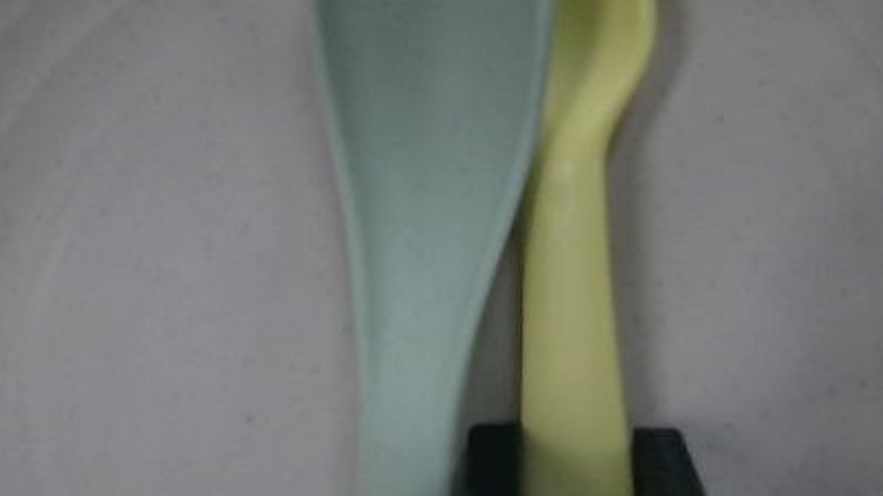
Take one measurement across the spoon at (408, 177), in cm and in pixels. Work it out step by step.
Physical size ~ 3.0 cm
Edge pixels: (338, 183), (527, 168)
Apparent size = sqrt((527 - 338)**2 + (183 - 168)**2) = 190 px
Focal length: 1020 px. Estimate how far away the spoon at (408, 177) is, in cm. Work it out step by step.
Depth = focal length * physical size / apparent size = 1020 * 3.0 / 190 = 16.1 cm
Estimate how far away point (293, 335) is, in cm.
16.5
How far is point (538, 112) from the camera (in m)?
0.16
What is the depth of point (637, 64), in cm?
16.2
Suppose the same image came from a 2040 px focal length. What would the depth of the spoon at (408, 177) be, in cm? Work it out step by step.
Depth = focal length * physical size / apparent size = 2040 * 3.0 / 190 = 32.2 cm
